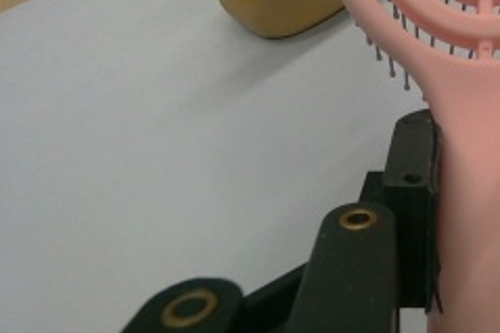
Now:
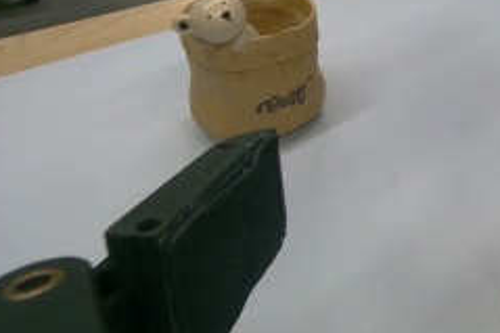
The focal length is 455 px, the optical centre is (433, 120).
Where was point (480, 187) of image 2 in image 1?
out of view
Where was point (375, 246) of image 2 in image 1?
hidden
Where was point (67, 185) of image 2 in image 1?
[109, 95]
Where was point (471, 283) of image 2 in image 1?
out of view
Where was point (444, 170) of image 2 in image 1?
out of view
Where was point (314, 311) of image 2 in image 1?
hidden
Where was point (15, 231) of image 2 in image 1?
[65, 145]
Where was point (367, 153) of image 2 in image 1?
hidden
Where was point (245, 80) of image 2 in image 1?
out of view
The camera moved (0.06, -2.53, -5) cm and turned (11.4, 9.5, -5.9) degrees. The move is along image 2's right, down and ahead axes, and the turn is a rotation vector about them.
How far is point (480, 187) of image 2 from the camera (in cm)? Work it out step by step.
Match in image 1: out of view, so can't triangulate
Depth ≈ 28.6 cm
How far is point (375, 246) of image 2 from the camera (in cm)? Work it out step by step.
Match in image 1: hidden, so can't triangulate
Depth ≈ 24.5 cm
